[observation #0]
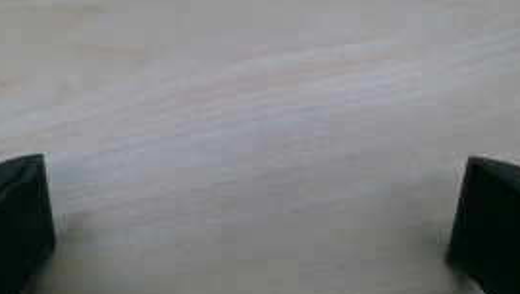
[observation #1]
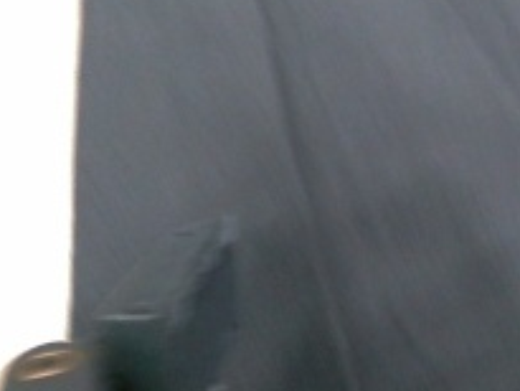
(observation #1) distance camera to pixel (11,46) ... 20.6 centimeters
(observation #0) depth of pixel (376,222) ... 13.6 centimeters
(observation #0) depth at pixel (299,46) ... 16.5 centimeters
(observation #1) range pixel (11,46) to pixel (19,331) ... 10.2 centimeters
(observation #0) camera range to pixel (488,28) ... 18.0 centimeters
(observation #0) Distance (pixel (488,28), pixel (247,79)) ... 10.2 centimeters
